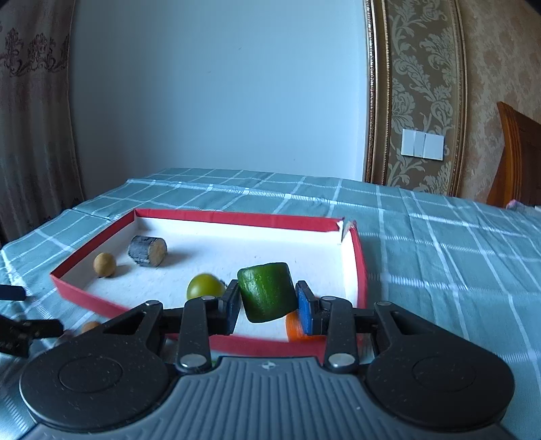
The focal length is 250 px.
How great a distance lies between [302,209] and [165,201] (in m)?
0.268

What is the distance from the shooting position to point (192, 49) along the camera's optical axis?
0.699 m

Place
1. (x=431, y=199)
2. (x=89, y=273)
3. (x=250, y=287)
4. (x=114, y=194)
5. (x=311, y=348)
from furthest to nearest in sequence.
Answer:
(x=114, y=194) > (x=431, y=199) > (x=89, y=273) > (x=311, y=348) > (x=250, y=287)

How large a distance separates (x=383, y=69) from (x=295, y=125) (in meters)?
0.348

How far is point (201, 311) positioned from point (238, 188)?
1.471ft

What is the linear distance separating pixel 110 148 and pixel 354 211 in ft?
3.156

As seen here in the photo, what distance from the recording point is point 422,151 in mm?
695

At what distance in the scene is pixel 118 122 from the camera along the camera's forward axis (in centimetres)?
82.0

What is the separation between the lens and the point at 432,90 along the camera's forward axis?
0.609 m

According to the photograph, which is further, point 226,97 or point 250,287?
point 226,97

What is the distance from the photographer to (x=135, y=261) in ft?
0.847

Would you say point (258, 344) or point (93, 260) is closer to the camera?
point (258, 344)

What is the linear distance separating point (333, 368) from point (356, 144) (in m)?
0.848

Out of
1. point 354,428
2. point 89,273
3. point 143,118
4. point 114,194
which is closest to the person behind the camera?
point 354,428

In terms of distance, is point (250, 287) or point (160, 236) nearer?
point (250, 287)

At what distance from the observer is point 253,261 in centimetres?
28.3

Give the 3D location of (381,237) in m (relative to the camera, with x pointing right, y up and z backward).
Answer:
(0.161, -0.016, -0.333)

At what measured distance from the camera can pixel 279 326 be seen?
0.200m

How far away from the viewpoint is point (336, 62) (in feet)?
2.234

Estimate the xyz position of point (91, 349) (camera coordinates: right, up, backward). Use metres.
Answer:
(-0.049, -0.034, -0.051)

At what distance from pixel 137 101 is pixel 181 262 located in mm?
822

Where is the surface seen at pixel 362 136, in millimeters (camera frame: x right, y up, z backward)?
(300, 286, -731)

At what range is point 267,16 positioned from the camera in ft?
2.068
